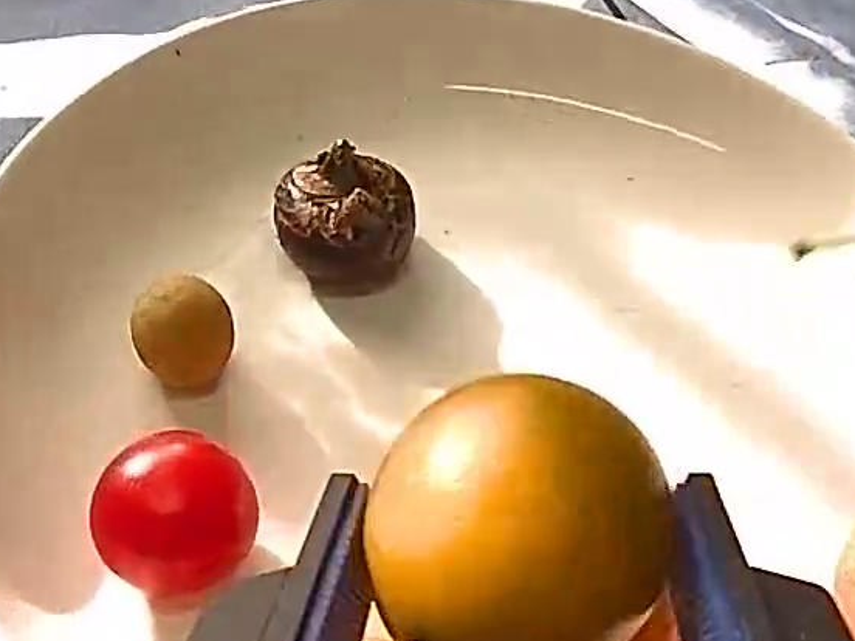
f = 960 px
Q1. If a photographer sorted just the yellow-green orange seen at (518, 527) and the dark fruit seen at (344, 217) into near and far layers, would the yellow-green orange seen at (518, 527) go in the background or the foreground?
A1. The foreground.

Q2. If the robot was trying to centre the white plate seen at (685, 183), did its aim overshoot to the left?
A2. Yes.

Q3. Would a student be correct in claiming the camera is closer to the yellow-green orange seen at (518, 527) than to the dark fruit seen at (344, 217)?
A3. Yes.

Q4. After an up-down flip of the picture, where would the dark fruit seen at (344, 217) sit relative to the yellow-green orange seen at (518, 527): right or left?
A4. Left.

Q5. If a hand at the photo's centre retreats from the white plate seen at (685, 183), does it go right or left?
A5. Left.

